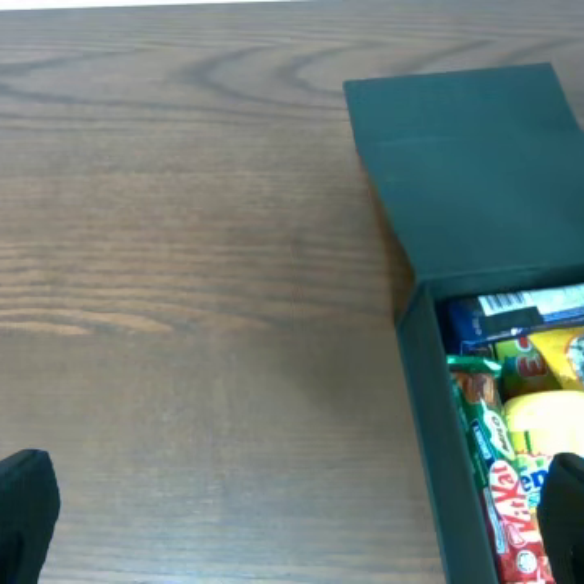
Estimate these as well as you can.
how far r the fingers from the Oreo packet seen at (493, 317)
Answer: 26 cm in a straight line.
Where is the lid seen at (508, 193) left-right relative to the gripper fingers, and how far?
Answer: Approximately 16 cm right.
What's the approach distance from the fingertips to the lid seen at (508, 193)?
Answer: That'd be 31 cm.
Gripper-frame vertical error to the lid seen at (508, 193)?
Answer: It's 3 cm down.
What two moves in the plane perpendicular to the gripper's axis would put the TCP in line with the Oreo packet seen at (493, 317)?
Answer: Shift 12 cm right and 8 cm down.
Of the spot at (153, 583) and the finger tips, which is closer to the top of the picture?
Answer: The finger tips are nearer the top of the picture than the spot at (153, 583).
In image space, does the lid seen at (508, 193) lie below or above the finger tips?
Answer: In the shot, the lid seen at (508, 193) is above the finger tips.
